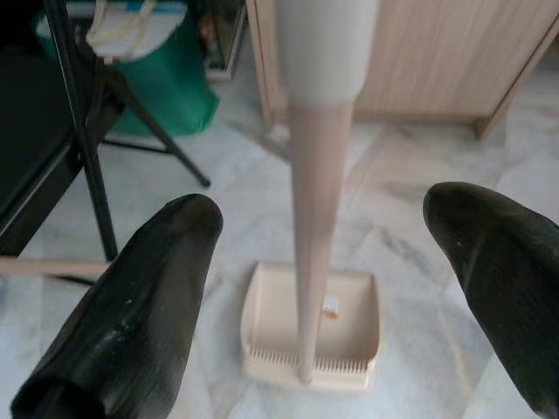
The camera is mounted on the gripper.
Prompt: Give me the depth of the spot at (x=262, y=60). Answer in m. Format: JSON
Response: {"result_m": 0.783}

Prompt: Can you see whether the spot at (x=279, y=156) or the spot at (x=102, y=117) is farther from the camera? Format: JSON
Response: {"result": "spot at (x=279, y=156)"}

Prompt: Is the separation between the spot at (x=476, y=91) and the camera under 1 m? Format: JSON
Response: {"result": true}

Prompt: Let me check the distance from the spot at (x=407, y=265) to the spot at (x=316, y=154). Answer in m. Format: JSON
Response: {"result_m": 0.759}

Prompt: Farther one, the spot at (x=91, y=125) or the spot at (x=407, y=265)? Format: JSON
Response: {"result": "spot at (x=407, y=265)"}

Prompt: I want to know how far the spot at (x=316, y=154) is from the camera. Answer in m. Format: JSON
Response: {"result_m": 0.084}

